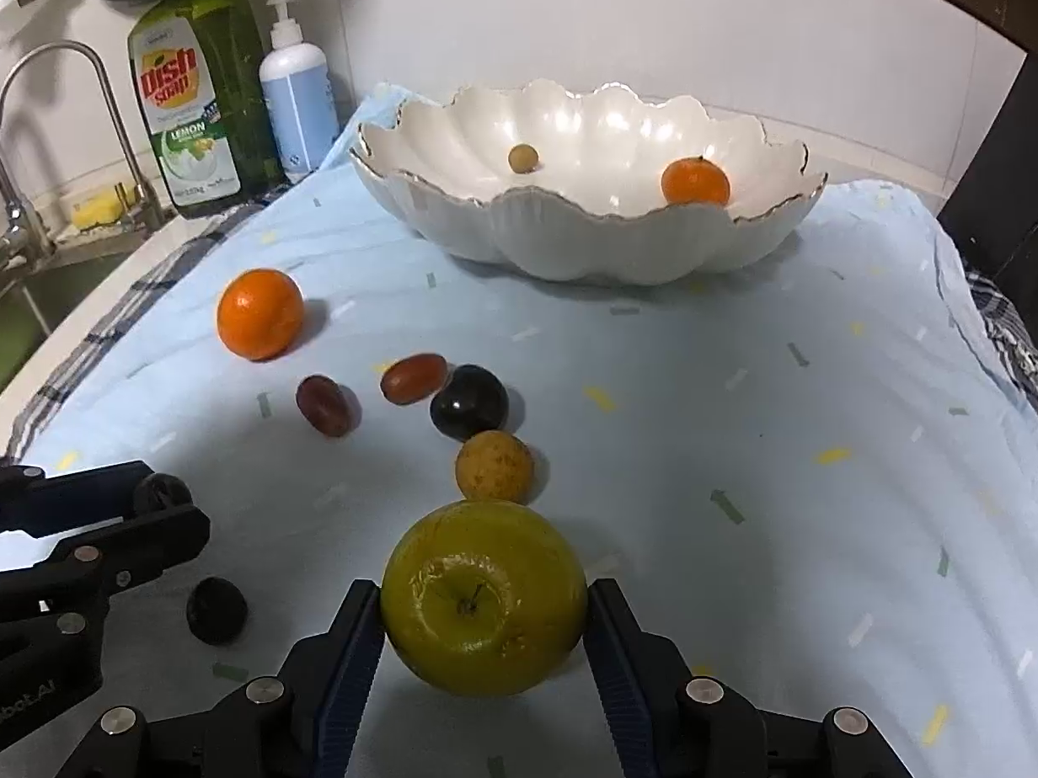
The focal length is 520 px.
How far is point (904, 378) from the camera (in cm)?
20.3
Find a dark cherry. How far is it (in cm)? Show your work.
Pixel: (468, 405)
Endpoints: (448, 435), (494, 375)
Size in pixels = sqrt((494 - 448)^2 + (435 - 375)^2) = 76 px
Actual size: about 2.8 cm
Distance from the camera = focal length * actual size / size in pixels = 520 * 2.8 / 76 = 19.2 cm
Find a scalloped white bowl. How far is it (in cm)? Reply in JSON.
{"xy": [591, 215], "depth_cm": 18.5}
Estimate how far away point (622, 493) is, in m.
0.174
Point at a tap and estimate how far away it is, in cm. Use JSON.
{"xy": [150, 215], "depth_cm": 42.5}
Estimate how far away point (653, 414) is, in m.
0.196
